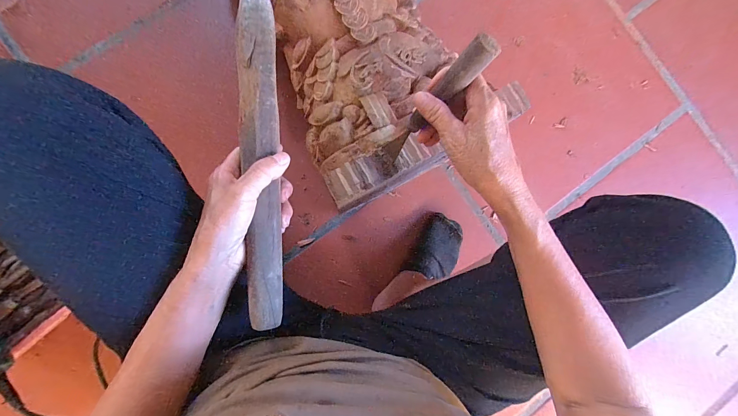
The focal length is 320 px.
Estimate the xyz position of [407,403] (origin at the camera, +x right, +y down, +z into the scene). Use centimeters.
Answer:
(3.2, 15.9, 26.3)

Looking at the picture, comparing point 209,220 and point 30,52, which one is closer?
point 209,220

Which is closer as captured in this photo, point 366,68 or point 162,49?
point 366,68

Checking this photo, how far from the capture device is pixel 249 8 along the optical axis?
1.056ft

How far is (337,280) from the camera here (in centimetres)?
59.8

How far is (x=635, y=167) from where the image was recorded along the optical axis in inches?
26.91

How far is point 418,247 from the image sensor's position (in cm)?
60.4

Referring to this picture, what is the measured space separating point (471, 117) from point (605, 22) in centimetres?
67.3

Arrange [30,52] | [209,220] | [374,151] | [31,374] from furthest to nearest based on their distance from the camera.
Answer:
[30,52] → [31,374] → [374,151] → [209,220]

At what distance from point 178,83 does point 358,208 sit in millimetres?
477

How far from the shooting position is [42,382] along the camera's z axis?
54.1cm

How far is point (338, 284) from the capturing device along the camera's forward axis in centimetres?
59.7

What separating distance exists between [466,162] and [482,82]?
7.2cm

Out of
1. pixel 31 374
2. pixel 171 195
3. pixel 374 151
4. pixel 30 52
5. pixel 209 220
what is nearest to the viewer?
pixel 209 220

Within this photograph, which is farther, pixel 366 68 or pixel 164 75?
pixel 164 75

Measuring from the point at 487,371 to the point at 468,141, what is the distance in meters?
0.274

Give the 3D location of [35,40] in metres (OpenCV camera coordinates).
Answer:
(-0.645, -0.323, 0.625)

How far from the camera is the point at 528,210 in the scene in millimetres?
290

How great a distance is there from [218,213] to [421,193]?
0.448m

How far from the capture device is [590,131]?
678 mm

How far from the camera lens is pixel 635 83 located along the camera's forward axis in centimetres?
69.5

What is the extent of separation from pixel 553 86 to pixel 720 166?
40.4 centimetres

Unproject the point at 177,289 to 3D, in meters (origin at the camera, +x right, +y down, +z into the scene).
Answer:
(-0.169, 0.072, 0.285)
